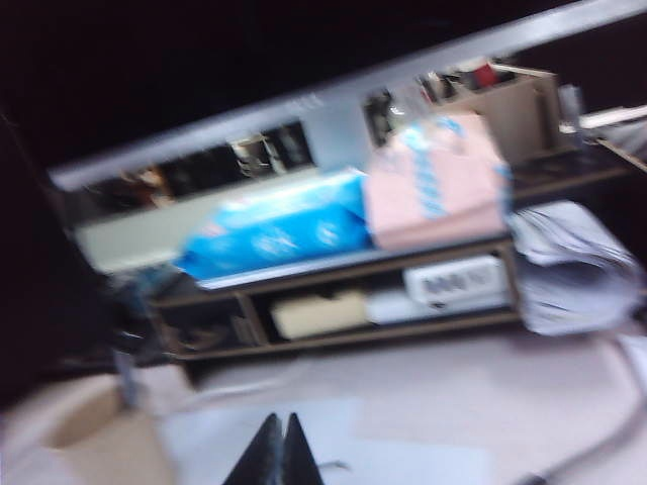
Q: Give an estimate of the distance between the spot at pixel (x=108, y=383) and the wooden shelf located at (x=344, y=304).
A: ~350 millimetres
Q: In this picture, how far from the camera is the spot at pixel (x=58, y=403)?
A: ~577 millimetres
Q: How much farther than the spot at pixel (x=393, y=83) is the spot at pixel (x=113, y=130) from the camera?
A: ~71 millimetres
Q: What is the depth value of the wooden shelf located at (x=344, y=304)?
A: ~438 millimetres
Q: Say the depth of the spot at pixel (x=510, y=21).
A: ~377 millimetres
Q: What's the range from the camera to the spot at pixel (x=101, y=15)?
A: ~441 millimetres
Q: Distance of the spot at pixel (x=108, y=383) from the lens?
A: ~586 millimetres
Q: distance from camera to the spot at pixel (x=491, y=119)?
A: ~536 millimetres
